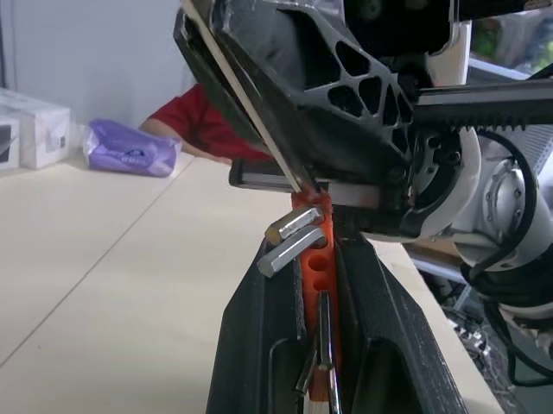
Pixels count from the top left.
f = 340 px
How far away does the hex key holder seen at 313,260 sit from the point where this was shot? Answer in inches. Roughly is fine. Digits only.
3
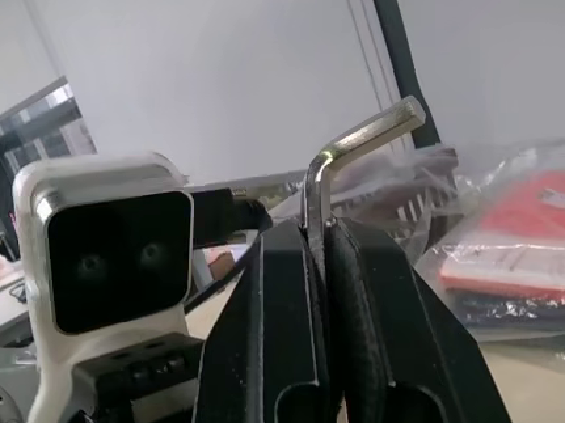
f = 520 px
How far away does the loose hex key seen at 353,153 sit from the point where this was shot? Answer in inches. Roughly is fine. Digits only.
4
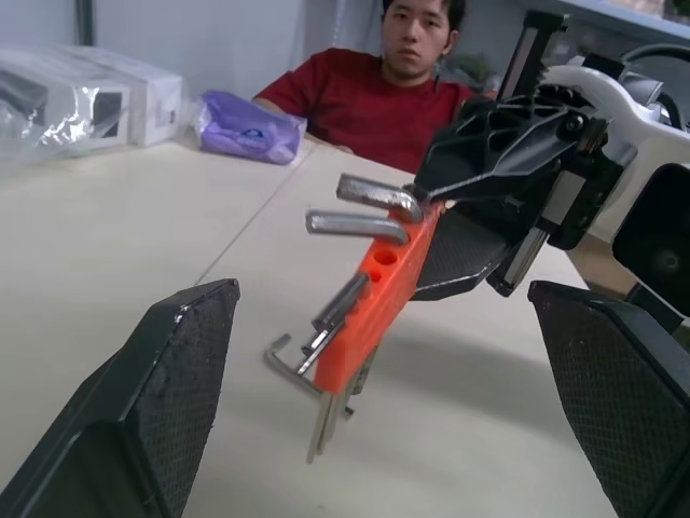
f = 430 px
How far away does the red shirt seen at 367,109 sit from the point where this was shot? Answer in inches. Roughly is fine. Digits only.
38
